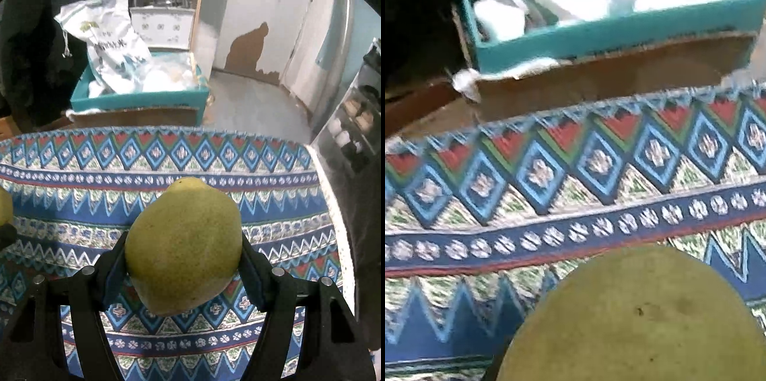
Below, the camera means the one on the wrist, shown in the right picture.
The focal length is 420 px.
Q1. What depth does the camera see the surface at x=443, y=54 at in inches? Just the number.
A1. 27

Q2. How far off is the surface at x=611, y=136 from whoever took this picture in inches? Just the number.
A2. 10

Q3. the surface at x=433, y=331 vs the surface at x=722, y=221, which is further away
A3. surface at x=722, y=221

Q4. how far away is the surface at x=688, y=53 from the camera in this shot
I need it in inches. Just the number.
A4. 18

